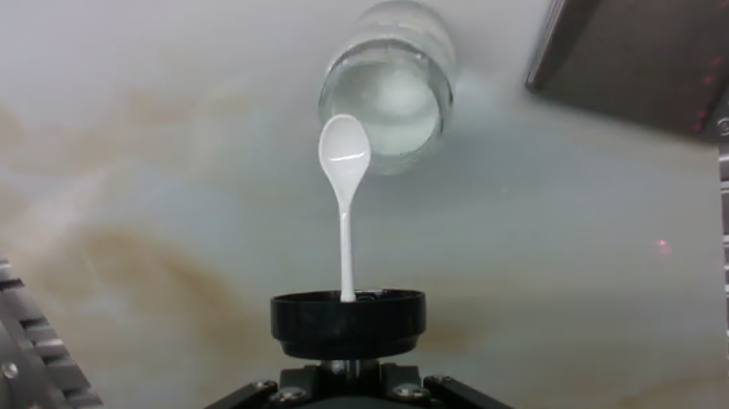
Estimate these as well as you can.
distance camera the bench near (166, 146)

The bench near (166, 146) sits about 41.5 centimetres away.

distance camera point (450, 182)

Point (450, 182) sits about 40.0 centimetres away.

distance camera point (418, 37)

Point (418, 37) sits about 30.1 centimetres away.

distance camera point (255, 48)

Point (255, 48) sits about 37.4 centimetres away.

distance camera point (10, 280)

Point (10, 280) sits about 49.4 centimetres away.

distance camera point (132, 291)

Point (132, 291) sits about 48.1 centimetres away.

